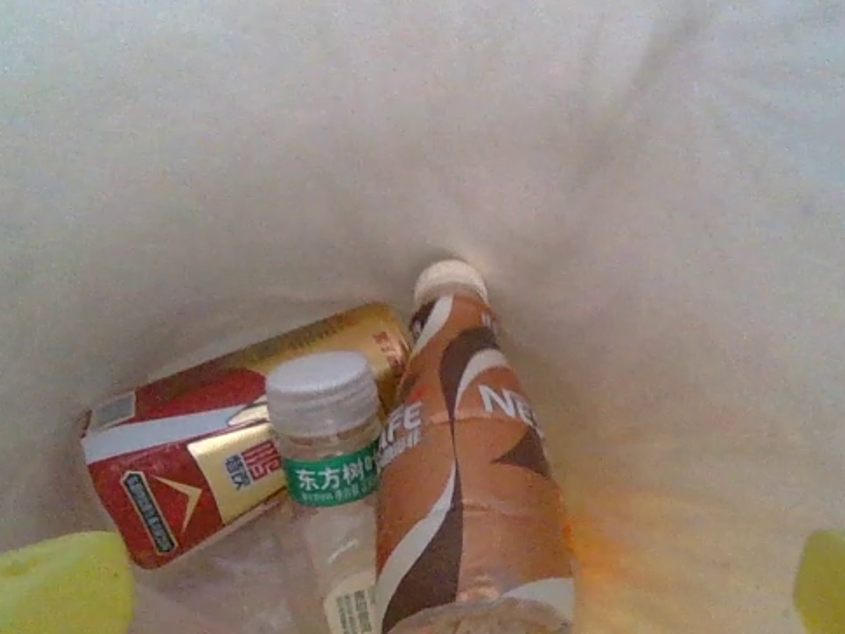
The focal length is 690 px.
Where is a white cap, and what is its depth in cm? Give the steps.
Pixel: (318, 392)
Edge pixels: (267, 403), (374, 385)
Span in pixels = sqrt((374 - 267)**2 + (403 - 385)**2) = 109 px
True span ~ 4.1 cm
Distance from the camera = focal length * true span / span in pixels = 690 * 4.1 / 109 = 26.0 cm
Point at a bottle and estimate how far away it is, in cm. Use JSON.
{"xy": [474, 565], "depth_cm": 19.0}
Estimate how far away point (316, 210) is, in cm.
24.1
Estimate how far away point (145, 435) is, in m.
0.265
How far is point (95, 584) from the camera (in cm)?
8.5
